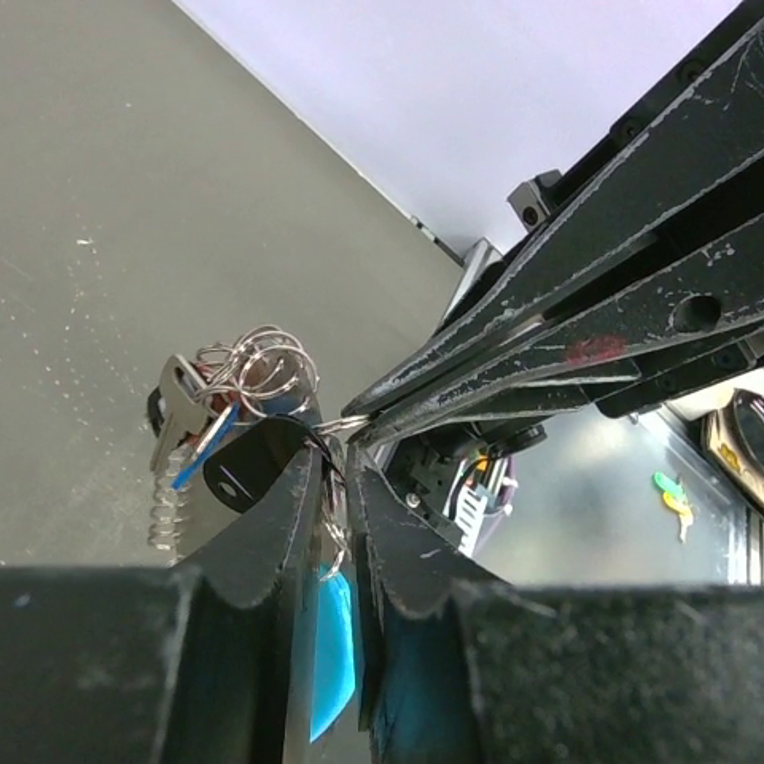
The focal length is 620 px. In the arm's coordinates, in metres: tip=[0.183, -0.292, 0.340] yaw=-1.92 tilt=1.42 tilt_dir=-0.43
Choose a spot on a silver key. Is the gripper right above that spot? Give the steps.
Silver key: at (187, 417)
Going straight down, the gripper lands at: (79, 633)
Error right in the image ≈ -0.023 m (measured parallel to the ground, though from here the point appears right of the landing spot)
Error up in the image ≈ 0.029 m
Image right, in the arm's axes = (cos(yaw), sin(yaw)) = (cos(-1.92), sin(-1.92)) = (-0.342, -0.940)
Image up, in the arm's axes = (-sin(yaw), cos(yaw)) = (0.940, -0.342)
Move = error right × image right + error up × image up = -0.023 × (-0.342, -0.940) + 0.029 × (0.940, -0.342) = (0.035, 0.012) m
Goal = tip + move = (0.183, -0.292) + (0.035, 0.012) = (0.218, -0.280) m
Length of the move = √(0.035² + 0.012²) = 0.037 m
Lined up (within 0.02 m)? 0.037 ≥ 0.02, so no
